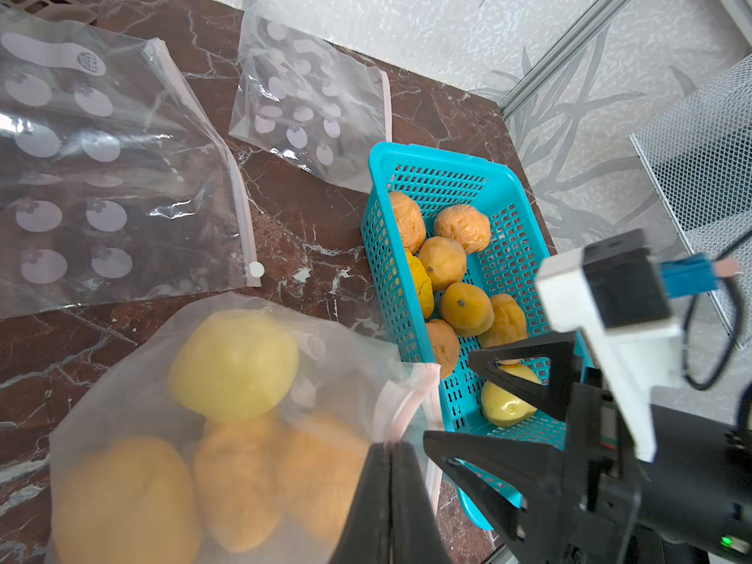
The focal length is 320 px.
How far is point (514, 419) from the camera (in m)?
0.389
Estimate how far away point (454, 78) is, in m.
0.689
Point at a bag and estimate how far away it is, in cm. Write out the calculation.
Pixel: (314, 100)
Endpoints: (241, 77), (391, 138)
Size in the image = sqrt((391 - 241)^2 + (138 - 77)^2) = 162 px
True size: about 22.2 cm
Depth = focal length * true size / size in the image = 320 * 22.2 / 162 = 43.9 cm
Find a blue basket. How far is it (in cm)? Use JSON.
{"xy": [439, 177], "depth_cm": 40.7}
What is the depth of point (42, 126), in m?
0.259
